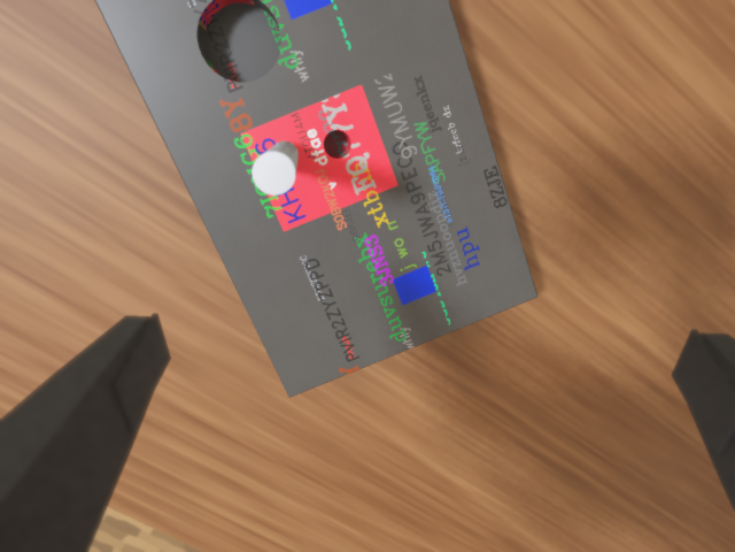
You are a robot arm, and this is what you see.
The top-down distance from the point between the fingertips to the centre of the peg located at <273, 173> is 34 mm.
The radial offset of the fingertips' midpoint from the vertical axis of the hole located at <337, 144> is 28 mm.
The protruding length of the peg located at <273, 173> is 67 mm.
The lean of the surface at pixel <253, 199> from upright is 90°.
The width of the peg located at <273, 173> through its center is 9 mm.
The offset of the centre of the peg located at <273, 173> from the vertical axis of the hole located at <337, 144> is 17 mm.
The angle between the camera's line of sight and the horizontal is 73°.
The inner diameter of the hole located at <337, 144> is 9 mm.
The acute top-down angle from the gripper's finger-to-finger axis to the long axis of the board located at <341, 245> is 68°.
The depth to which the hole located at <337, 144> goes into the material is 14 mm.
